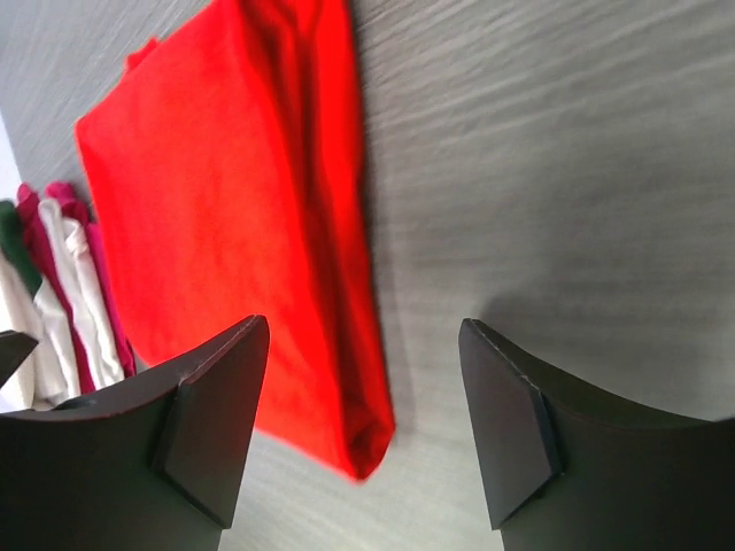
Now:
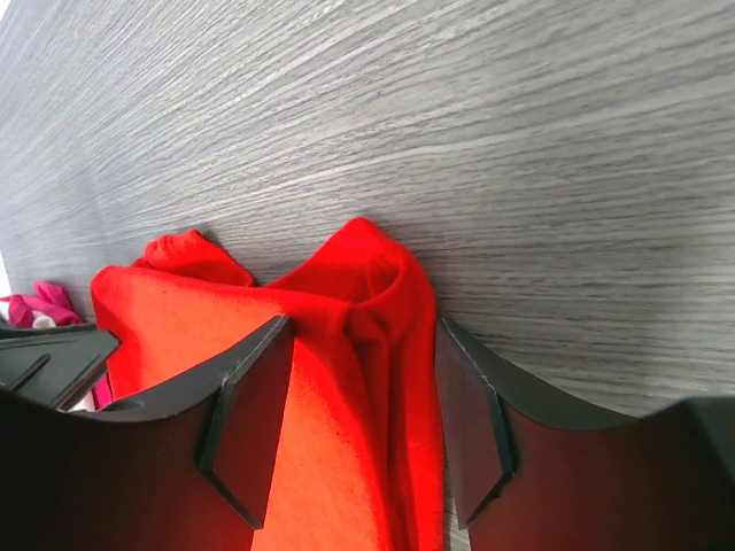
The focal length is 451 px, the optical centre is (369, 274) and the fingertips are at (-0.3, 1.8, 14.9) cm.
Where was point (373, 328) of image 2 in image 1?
[279, 18]
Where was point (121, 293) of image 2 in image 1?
[98, 123]
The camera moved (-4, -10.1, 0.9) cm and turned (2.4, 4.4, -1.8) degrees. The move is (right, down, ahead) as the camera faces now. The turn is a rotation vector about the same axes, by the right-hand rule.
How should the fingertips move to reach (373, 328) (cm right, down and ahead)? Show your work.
Match in image 1: (279, 18)
Lens distortion: small
With the camera's turn undone = (279, 18) rotated by (-2.4, -4.4, 1.8) degrees = (253, 35)
Shift in y = 35 - 328 = -293 px
Pixels from centre = 35 - 274 = -239 px
Depth = (focal length * move down - pixels from centre * move ahead) / shift = (451 * (-10.1) - (-239) * 0.9) / (-293) = (-4555.1 - (-215.1)) / (-293) = -4340 / (-293) = 14.8 cm
Right of the camera = (x - centre x) * depth / focal length = (373 - 369) * 14.8 / 451 = 0.1 cm
Down from the camera = (y - centre y) * depth / focal length = (328 - 274) * 14.8 / 451 = 1.8 cm
From the fingertips = (right, down, depth) - fingertips = (0.1, 1.8, 14.8) - (-0.3, 1.8, 14.9) = (0.4, 0.0, -0.1) cm
Between the fingers? yes
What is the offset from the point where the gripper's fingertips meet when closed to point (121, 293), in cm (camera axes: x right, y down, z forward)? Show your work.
Match in image 1: (98, 123)
Lens distortion: small
With the camera's turn undone = (98, 123) rotated by (-2.4, -4.4, 1.8) degrees = (58, 127)
Shift in y = 127 - 293 = -166 px
Pixels from centre = 127 - 274 = -147 px
Depth = (focal length * move down - pixels from centre * move ahead) / shift = (451 * (-10.1) - (-147) * 0.9) / (-166) = (-4555.1 - (-132.3)) / (-166) = -4422.8 / (-166) = 26.6 cm
Right of the camera = (x - centre x) * depth / focal length = (121 - 369) * 26.6 / 451 = -14.6 cm
Down from the camera = (y - centre y) * depth / focal length = (293 - 274) * 26.6 / 451 = 1.1 cm
From the fingertips = (right, down, depth) - fingertips = (-14.6, 1.1, 26.6) - (-0.3, 1.8, 14.9) = (-14.3, -0.7, 11.7) cm
Between the fingers? no
